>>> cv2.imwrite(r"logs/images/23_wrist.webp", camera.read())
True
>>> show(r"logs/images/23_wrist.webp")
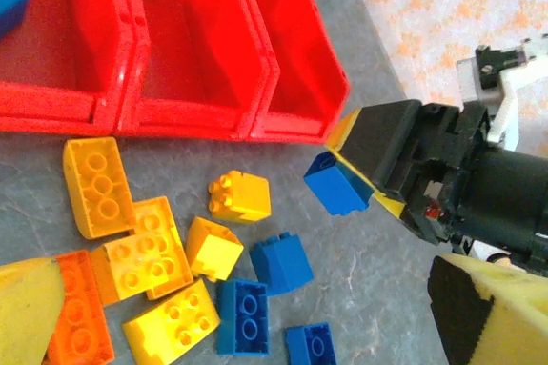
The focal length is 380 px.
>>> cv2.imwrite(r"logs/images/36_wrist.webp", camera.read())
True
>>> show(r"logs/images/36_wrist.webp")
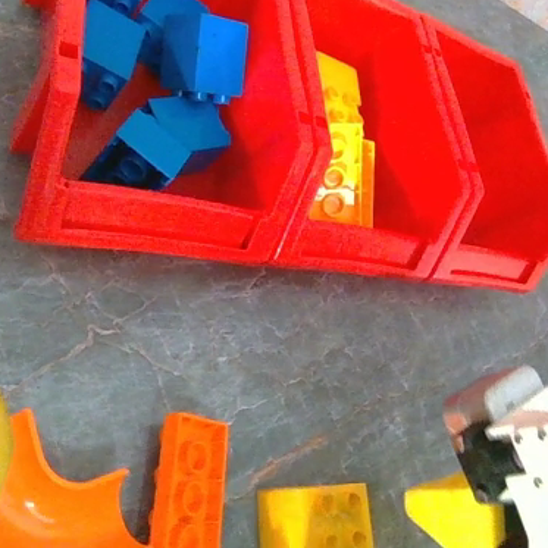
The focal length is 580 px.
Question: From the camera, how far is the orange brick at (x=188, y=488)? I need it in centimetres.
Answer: 23.7 centimeters

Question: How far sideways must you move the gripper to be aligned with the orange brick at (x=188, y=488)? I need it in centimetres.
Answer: left 4.1 centimeters

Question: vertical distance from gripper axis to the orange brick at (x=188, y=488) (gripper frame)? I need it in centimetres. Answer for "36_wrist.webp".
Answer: down 13.7 centimeters

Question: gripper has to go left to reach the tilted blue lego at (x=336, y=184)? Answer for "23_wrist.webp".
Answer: no

